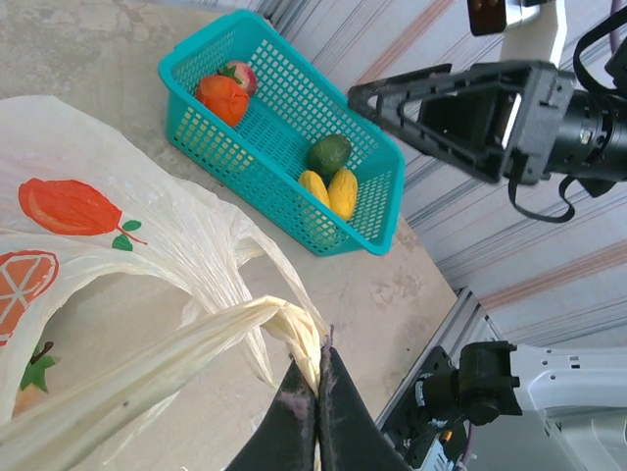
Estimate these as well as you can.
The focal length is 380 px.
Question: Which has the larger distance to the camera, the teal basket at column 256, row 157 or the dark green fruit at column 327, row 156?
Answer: the dark green fruit

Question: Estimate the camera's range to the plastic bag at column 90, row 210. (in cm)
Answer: roughly 25.1 centimetres

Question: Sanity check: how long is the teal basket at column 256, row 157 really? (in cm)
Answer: roughly 35.6 centimetres

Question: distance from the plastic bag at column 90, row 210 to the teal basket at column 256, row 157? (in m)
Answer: roughly 0.203 metres

